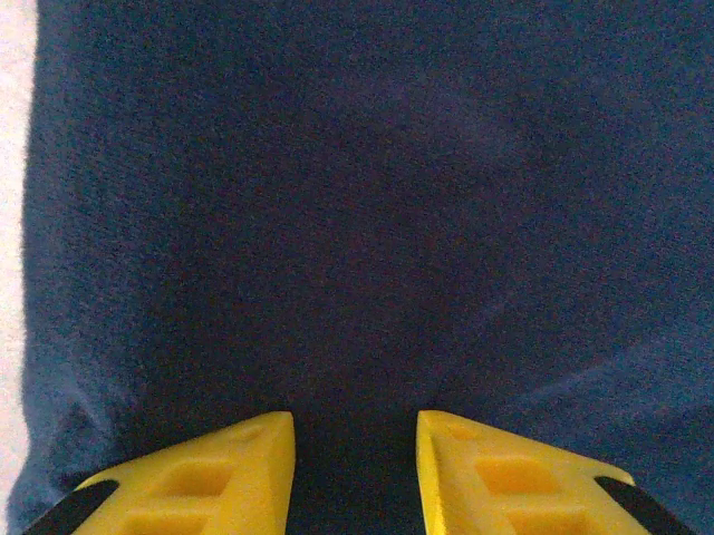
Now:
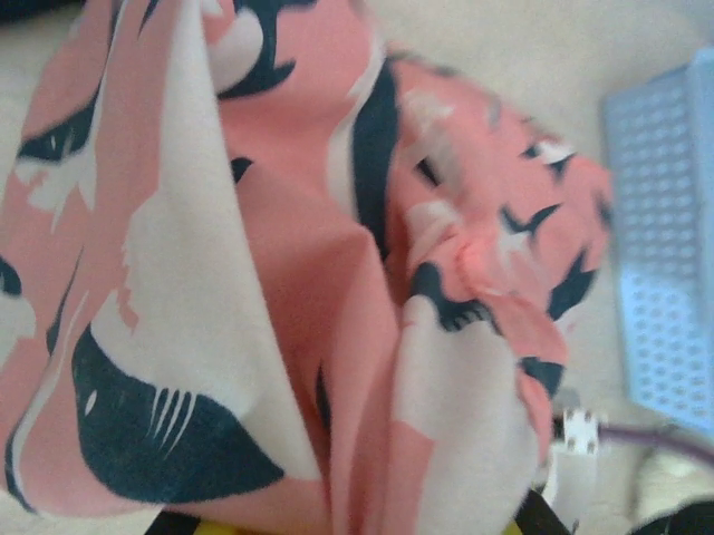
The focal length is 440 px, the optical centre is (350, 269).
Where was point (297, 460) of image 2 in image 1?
moved
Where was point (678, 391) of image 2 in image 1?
out of view
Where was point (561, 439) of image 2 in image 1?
out of view
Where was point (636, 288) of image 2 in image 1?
out of view
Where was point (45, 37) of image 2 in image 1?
out of view
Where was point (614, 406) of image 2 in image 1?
out of view
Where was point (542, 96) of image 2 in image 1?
out of view
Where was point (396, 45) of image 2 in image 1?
out of view
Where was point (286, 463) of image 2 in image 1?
moved
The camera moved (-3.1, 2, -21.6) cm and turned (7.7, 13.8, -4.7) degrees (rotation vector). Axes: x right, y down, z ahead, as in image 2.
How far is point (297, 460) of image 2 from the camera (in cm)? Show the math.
Same point in image 1: it moved, so can't triangulate
Depth by eye ~ 7.0 cm
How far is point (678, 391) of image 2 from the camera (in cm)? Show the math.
Same point in image 1: out of view, so can't triangulate
Depth by eye ~ 39.7 cm
